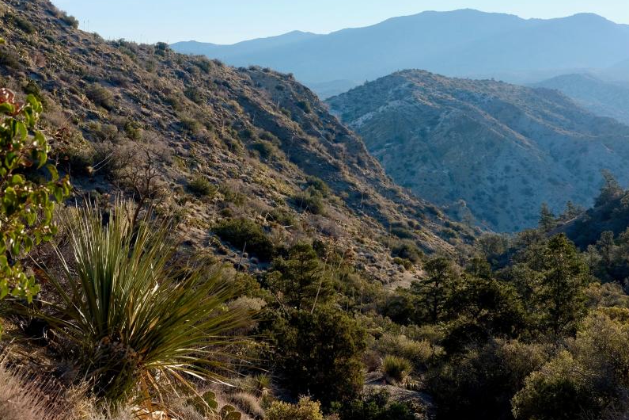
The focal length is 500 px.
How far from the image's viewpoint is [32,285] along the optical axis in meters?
2.22

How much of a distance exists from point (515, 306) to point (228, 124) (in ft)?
117

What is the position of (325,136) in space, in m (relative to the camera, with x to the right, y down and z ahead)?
(1.40, -9.03, 61.72)

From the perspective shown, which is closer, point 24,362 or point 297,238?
point 24,362

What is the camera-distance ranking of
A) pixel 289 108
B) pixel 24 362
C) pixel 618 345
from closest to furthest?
pixel 24 362
pixel 618 345
pixel 289 108

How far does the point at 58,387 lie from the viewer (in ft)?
11.7

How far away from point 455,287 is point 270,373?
32.5 ft

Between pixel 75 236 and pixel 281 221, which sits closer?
pixel 75 236

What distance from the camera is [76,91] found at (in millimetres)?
31954

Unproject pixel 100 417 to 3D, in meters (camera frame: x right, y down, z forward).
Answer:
(-1.43, 1.38, 3.42)

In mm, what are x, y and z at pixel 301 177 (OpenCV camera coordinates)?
(-1152, -3065, 46697)

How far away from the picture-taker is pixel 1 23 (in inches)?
1318

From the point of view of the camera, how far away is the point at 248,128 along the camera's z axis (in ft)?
160

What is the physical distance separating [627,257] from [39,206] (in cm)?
4087

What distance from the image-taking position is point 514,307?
16.9 metres

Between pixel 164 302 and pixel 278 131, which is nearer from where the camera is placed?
pixel 164 302

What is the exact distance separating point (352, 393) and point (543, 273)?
9.29 meters

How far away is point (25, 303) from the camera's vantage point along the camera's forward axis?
431cm

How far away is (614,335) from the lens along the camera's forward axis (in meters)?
9.18

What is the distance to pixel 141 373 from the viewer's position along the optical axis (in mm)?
3939

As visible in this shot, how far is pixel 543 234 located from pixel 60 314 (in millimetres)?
52986

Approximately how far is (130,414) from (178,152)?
31232 millimetres

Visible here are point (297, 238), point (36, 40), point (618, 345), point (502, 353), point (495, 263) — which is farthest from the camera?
point (495, 263)
